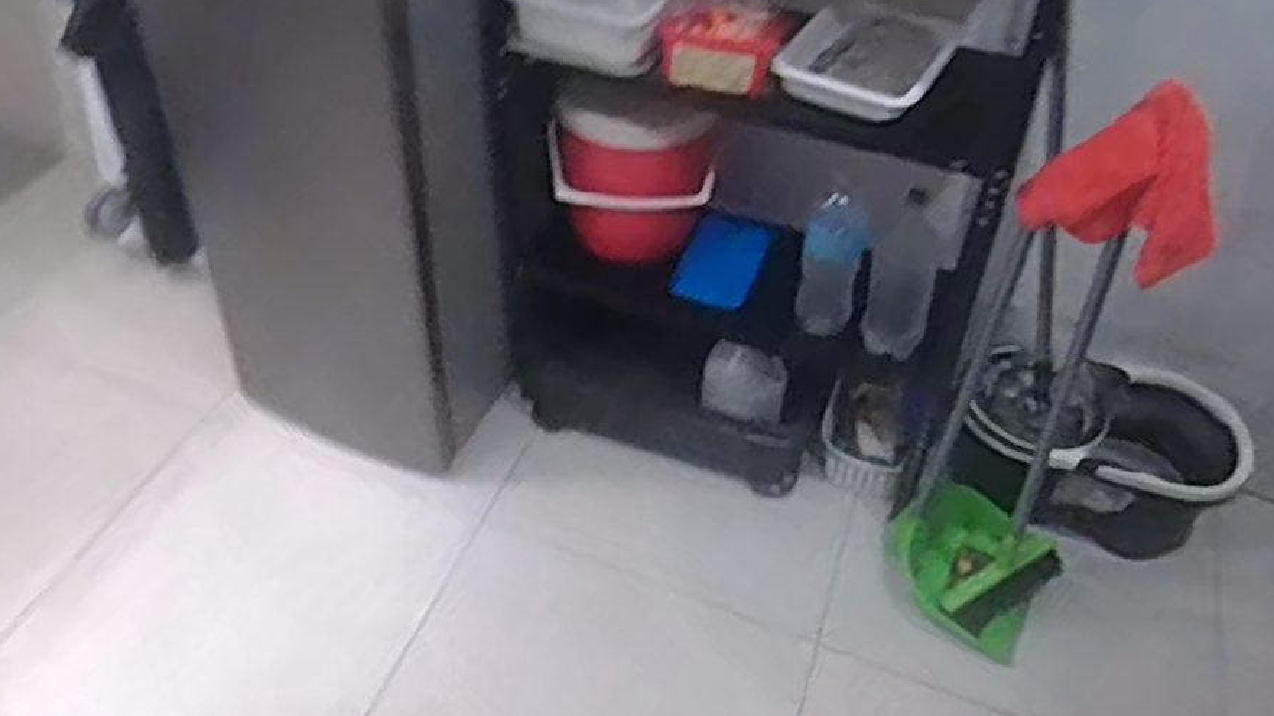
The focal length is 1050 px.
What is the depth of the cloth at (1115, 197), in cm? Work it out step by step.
Edge pixels: (1021, 226), (1200, 101)
Actual span: about 25.7 cm
Span in the image = sqrt((1200 - 1021)^2 + (226 - 101)^2) = 218 px
Depth = focal length * actual span / span in the image = 1050 * 25.7 / 218 = 123.8 cm
